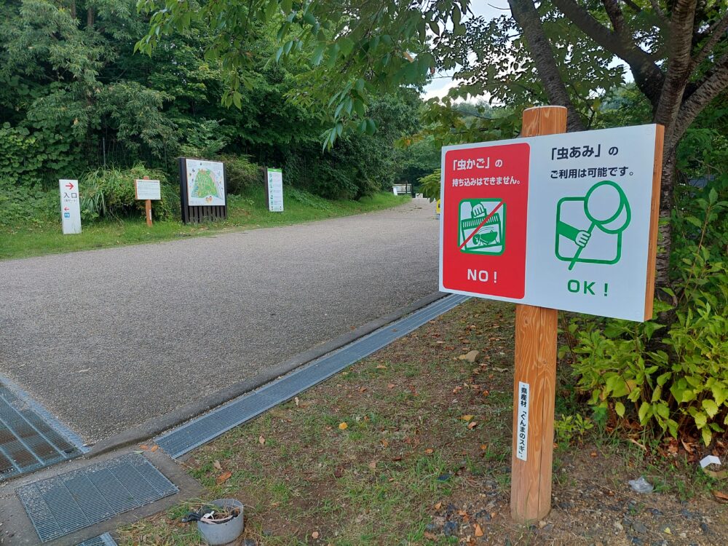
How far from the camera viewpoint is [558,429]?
2.54m

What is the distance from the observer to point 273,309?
601 cm

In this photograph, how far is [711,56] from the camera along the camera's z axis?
3.48 m

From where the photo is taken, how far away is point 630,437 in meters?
2.50

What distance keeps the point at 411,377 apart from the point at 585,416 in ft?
4.13

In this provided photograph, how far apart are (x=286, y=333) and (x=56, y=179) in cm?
1333

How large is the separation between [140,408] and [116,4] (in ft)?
48.4

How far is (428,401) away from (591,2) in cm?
335

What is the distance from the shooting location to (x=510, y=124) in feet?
12.1

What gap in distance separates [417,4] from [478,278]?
1796mm

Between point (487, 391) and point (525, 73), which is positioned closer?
point (487, 391)

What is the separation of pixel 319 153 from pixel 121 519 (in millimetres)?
22325

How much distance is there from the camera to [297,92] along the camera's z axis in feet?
14.8

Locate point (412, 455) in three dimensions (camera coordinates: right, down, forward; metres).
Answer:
(0.25, 0.96, 2.70)

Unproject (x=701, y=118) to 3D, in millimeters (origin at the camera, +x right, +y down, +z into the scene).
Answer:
(2156, -988, 3277)

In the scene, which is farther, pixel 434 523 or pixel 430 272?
pixel 430 272

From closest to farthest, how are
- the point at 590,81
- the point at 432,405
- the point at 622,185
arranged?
the point at 622,185 < the point at 432,405 < the point at 590,81

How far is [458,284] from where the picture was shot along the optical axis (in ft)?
7.07

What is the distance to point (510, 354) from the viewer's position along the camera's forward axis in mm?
3918

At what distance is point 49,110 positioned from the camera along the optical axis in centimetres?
1402

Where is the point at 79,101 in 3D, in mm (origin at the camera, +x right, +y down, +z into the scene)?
(-7907, -4768, 14266)

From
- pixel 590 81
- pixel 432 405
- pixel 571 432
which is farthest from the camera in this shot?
pixel 590 81

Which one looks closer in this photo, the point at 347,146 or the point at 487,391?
the point at 487,391
